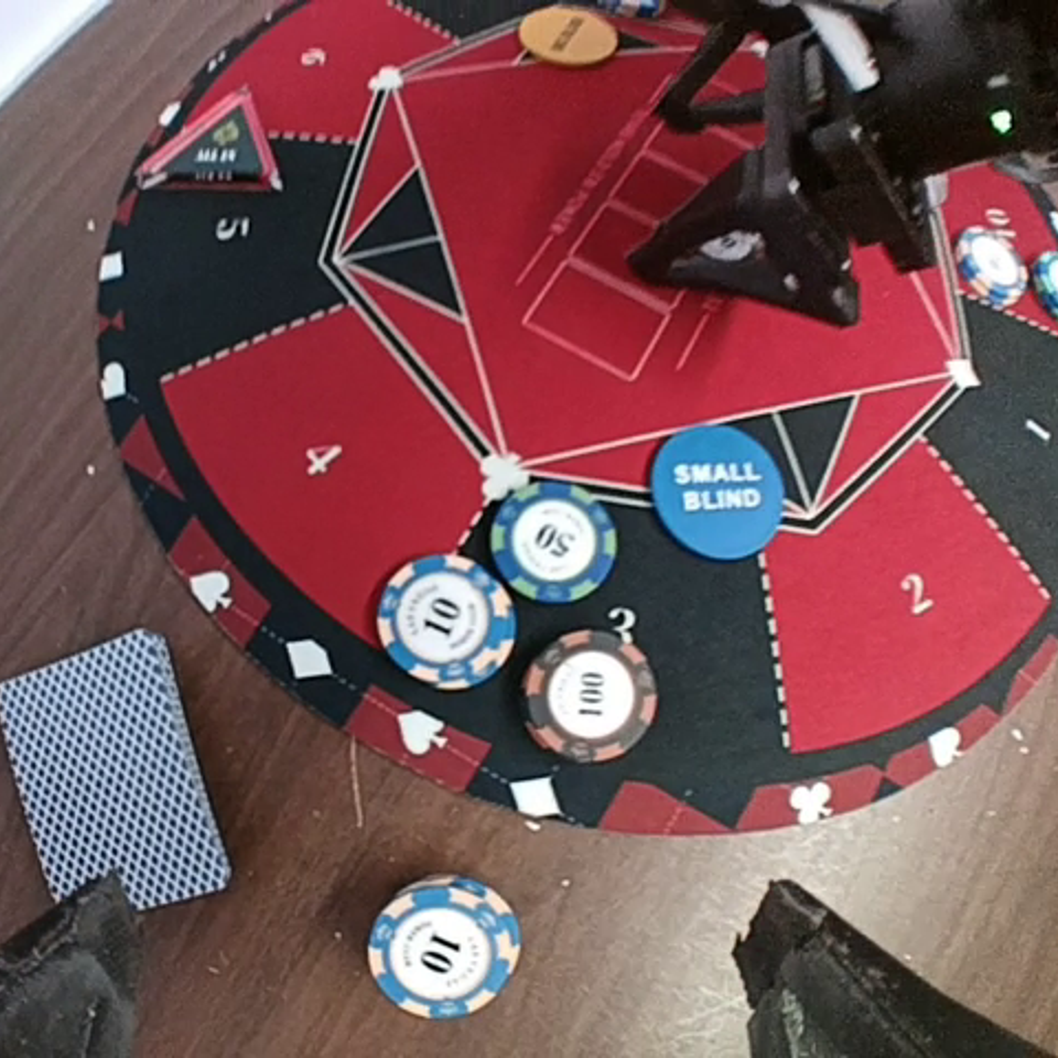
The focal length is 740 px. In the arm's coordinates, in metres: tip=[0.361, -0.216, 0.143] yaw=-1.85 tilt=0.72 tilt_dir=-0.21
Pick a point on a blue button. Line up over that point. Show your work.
Blue button: at (717, 486)
Where the gripper would land: (465, 843)
Gap right in the image ≈ 0.088 m
Gap up in the image ≈ 0.115 m
Image right, in the arm's axes = (cos(yaw), sin(yaw)) = (cos(-1.85), sin(-1.85)) = (-0.276, -0.961)
Image up, in the arm's axes = (-sin(yaw), cos(yaw)) = (0.961, -0.276)
Move = gap right × image right + gap up × image up = 0.088 × (-0.276, -0.961) + 0.115 × (0.961, -0.276) = (0.086, -0.116) m
Goal = tip + move = (0.361, -0.216) + (0.086, -0.116) = (0.447, -0.332) m
Distance to move = √(0.086² + (-0.116)²) = 0.144 m
Lined up before moving (within 0.02 m)? 0.144 ≥ 0.02, so no
